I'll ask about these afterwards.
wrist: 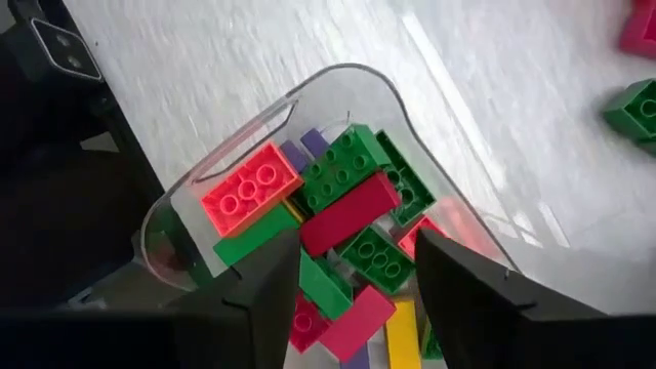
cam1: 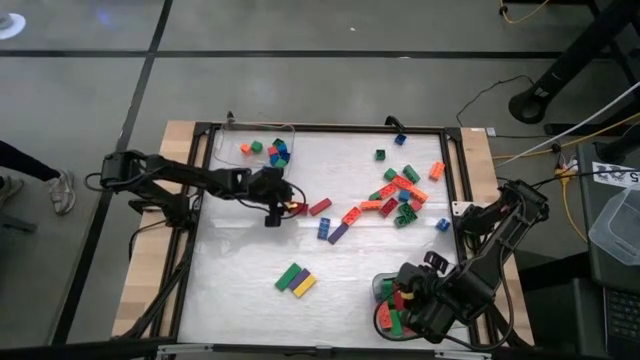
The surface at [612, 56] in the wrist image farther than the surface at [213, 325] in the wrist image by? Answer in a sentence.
I'd say 0.223 meters.
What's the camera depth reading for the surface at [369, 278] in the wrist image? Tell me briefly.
About 0.253 meters from the camera.
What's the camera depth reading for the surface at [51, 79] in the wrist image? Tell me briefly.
Depth: 0.241 meters.
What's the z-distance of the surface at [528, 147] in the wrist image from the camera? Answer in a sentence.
The surface at [528, 147] in the wrist image sits about 0.277 meters away.
